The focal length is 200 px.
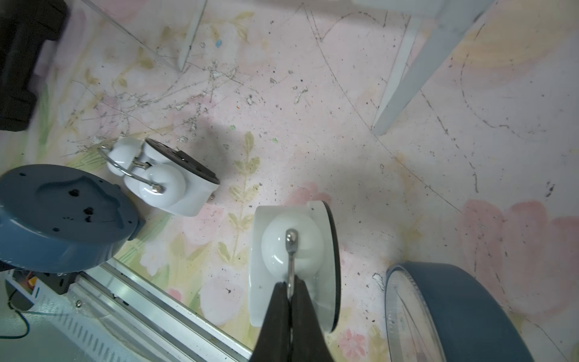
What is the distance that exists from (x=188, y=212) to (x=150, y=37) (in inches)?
10.98

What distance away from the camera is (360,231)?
8.82 inches

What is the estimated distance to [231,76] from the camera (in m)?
0.27

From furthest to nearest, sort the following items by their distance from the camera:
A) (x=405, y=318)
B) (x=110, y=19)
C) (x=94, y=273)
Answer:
(x=110, y=19)
(x=94, y=273)
(x=405, y=318)

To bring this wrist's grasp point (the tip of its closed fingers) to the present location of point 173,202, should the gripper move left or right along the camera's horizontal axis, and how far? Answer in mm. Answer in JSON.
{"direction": "left", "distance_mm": 102}

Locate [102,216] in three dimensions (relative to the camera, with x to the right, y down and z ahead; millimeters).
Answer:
(-225, 45, 247)

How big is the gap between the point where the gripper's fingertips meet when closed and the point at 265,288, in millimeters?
20

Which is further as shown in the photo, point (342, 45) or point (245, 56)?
point (245, 56)

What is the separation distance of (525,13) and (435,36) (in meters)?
0.23

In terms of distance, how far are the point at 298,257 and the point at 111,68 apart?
16.43 inches

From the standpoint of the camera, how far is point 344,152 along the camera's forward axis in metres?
0.23

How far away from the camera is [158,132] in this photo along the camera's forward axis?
295 mm

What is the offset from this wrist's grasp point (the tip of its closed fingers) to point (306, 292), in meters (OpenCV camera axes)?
(0.008, -0.006, -0.010)

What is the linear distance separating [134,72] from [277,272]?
1.212ft

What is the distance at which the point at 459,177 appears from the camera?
20.7cm

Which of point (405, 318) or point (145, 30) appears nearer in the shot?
point (405, 318)

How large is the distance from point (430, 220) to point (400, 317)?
0.09 m

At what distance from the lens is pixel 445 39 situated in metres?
0.09

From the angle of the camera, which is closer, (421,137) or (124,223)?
(421,137)

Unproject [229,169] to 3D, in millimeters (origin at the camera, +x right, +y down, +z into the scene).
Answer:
(-75, -9, 265)

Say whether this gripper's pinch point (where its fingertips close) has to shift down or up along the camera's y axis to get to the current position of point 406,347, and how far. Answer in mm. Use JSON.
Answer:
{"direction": "down", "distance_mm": 88}

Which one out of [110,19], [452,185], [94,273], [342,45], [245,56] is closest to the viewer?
[452,185]

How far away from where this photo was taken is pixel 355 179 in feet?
0.75

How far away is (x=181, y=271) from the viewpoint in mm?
270

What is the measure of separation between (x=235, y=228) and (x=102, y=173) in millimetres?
236

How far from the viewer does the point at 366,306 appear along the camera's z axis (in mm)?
217

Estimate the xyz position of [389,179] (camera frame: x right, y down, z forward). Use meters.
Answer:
(0.113, 0.002, 0.221)
